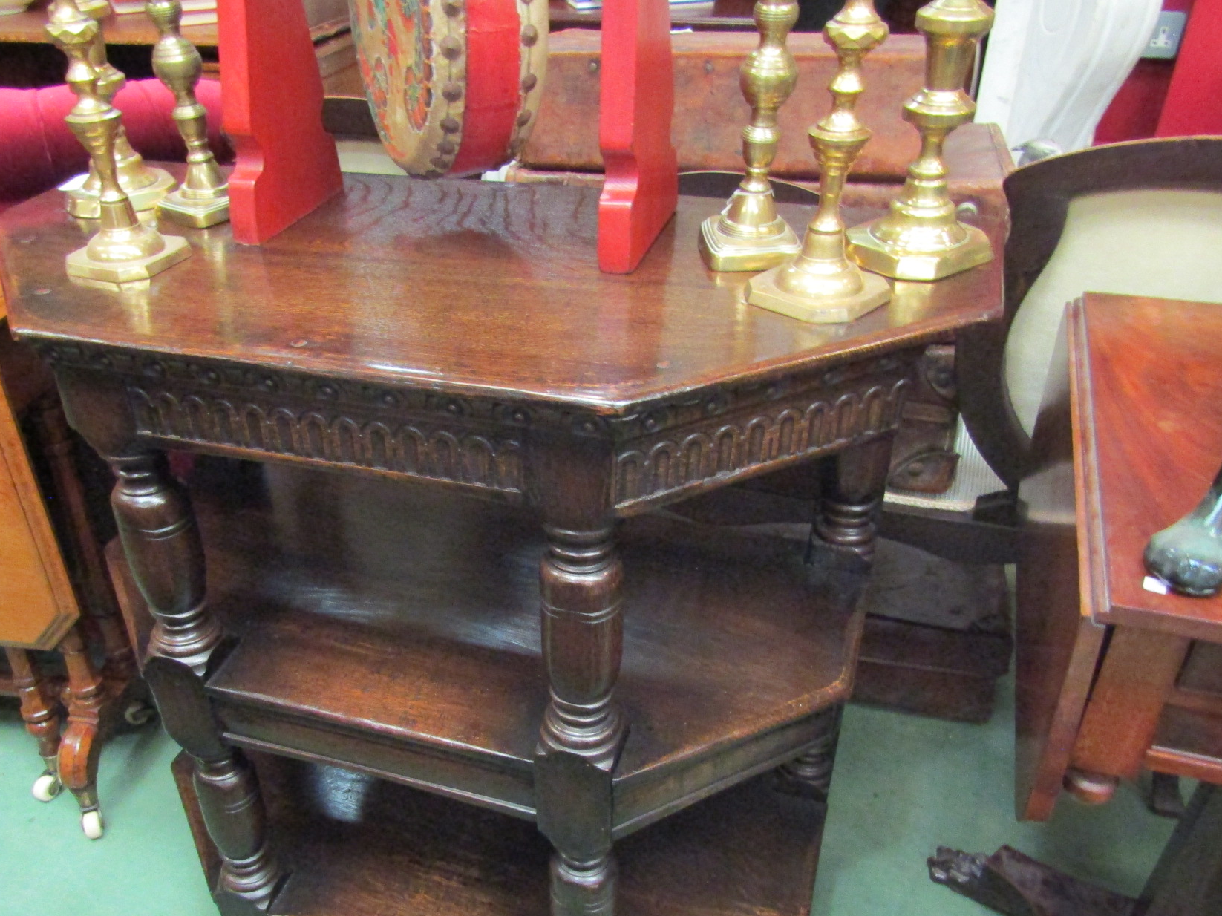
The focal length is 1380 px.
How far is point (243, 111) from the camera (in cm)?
131.2
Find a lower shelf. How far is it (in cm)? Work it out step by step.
Pixel: (498, 887)
Edges: (206, 864), (808, 905)
Size in the image = √((808 - 206)² + (905 - 864)²) = 603 px
Physical size ≈ 71.3 cm
Depth = focal length · physical size / size in the image = 1380 · 71.3 / 603 = 163.2 cm
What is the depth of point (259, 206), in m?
1.356
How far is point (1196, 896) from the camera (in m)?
1.417
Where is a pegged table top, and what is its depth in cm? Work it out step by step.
Pixel: (466, 297)
Edges: (2, 274), (998, 312)
Size in the image = √((998 - 2)² + (312 - 274)²) = 997 px
Physical size ≈ 87.7 cm
Depth = focal length · physical size / size in the image = 1380 · 87.7 / 997 = 121.4 cm
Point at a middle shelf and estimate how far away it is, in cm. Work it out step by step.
Pixel: (465, 638)
Edges: (214, 600), (848, 678)
Size in the image = √((848 - 214)² + (678 - 600)²) = 639 px
Physical size ≈ 66.9 cm
Depth = focal length · physical size / size in the image = 1380 · 66.9 / 639 = 144.5 cm
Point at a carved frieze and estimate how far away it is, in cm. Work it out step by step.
Pixel: (500, 426)
Edges: (61, 377), (895, 426)
Size in the image = √((895 - 61)² + (426 - 377)²) = 835 px
Physical size ≈ 70.4 cm
Depth = focal length · physical size / size in the image = 1380 · 70.4 / 835 = 116.3 cm
